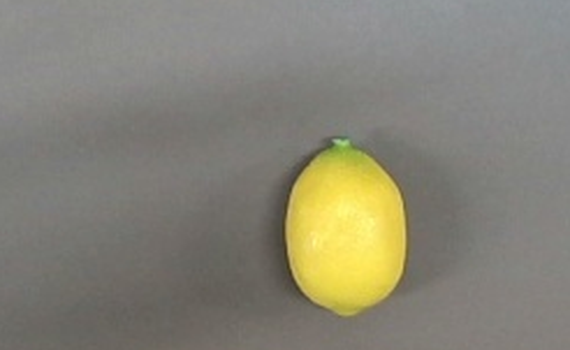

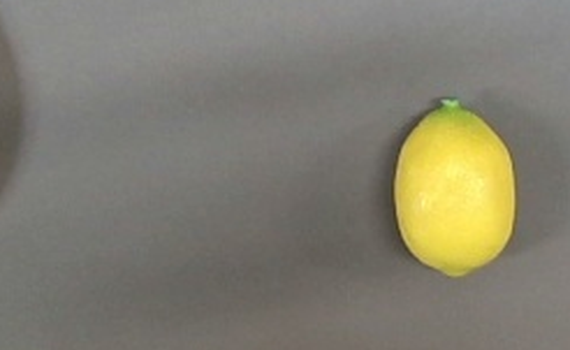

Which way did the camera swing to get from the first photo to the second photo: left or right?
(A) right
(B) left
B
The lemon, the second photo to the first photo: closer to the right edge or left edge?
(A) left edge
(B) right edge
A
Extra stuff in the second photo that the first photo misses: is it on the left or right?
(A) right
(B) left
B
